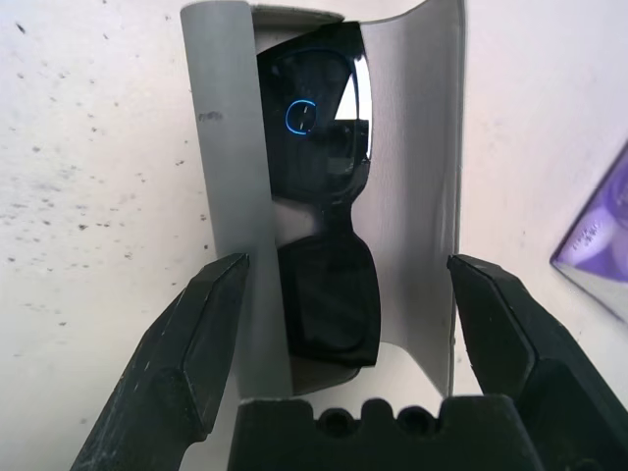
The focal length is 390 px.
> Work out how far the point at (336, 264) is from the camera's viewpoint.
15.8 cm.
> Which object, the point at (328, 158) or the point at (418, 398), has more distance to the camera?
The point at (418, 398).
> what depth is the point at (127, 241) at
15.1 cm.
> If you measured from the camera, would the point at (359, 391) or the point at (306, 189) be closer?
The point at (306, 189).
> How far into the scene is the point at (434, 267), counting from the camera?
15.1 cm.
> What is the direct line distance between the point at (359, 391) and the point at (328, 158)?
13.4 cm.
